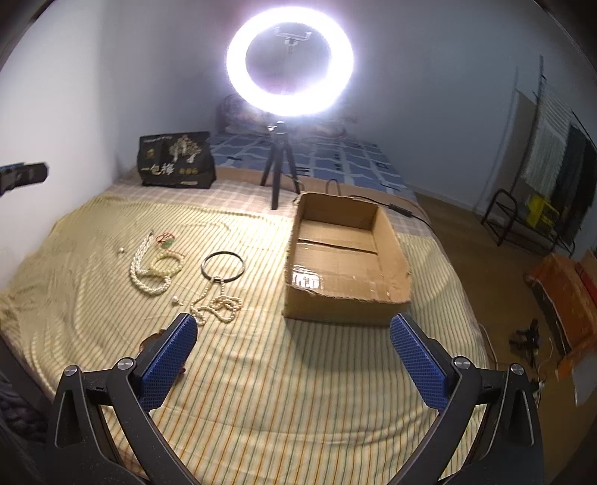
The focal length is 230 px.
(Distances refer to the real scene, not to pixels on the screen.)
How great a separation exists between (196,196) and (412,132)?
65.01 inches

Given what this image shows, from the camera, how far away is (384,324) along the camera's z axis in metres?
0.287

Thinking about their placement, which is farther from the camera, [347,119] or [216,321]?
[347,119]

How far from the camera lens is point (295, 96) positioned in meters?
0.416

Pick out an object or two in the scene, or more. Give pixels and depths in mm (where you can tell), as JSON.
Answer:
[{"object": "thin dark metal hoop", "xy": [223, 266]}, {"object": "open brown cardboard box", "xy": [344, 257], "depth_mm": 402}]

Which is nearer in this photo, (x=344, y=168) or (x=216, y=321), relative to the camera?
(x=216, y=321)

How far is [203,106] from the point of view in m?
0.963

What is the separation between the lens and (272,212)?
20.01 inches

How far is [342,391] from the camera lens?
22.1cm

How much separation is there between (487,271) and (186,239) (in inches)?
58.08

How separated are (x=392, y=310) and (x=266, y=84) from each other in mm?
488

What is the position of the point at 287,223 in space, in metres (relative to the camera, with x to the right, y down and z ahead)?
(-0.013, -0.050, 0.468)

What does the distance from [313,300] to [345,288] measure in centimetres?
9.3

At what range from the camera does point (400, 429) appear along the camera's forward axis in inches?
7.06

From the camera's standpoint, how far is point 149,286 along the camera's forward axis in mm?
300

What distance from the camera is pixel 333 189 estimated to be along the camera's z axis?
0.638 m

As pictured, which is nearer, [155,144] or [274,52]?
[274,52]

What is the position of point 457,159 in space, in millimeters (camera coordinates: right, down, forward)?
(1364, -738, 1453)
